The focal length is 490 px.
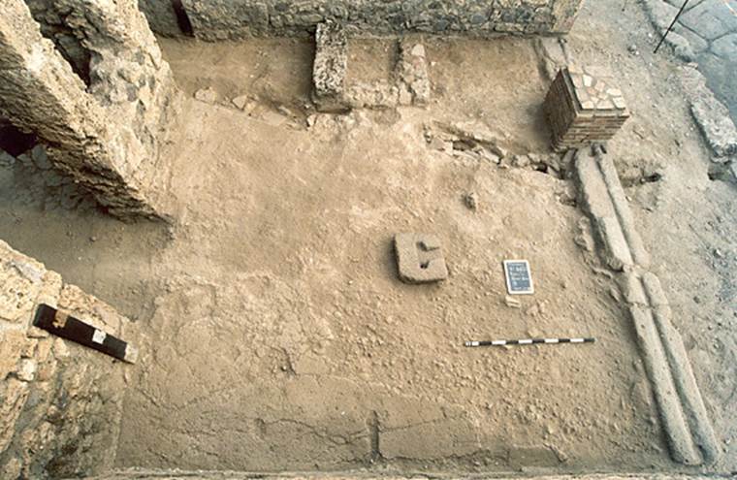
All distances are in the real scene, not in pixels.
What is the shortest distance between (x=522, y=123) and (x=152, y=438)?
422 centimetres

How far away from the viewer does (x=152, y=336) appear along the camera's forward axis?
11.4 feet

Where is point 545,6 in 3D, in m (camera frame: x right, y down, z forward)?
(1.90, -2.51, 5.21)

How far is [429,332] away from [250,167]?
81.6 inches

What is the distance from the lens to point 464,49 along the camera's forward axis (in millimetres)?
5359

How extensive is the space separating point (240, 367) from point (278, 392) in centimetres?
33

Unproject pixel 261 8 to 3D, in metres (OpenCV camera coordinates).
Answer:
(-1.09, -2.35, 4.94)

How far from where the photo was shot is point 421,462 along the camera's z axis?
3232mm

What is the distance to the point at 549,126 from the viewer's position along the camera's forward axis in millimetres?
4836

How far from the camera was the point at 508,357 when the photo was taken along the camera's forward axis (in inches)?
142

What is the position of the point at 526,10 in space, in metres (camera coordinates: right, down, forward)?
(1.69, -2.46, 5.20)

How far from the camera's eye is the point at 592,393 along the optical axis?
3.53m

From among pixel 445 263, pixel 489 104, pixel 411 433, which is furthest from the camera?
pixel 489 104

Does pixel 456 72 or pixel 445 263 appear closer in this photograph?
pixel 445 263

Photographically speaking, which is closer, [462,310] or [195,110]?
[462,310]

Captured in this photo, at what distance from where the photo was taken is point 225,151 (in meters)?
4.29

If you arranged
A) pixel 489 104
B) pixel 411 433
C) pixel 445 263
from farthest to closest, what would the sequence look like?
pixel 489 104 > pixel 445 263 > pixel 411 433

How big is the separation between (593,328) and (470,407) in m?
1.22

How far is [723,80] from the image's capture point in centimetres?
583

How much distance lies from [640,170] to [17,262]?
5.06m

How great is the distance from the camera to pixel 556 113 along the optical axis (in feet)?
15.2

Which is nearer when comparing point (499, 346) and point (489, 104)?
point (499, 346)

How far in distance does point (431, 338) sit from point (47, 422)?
7.85ft
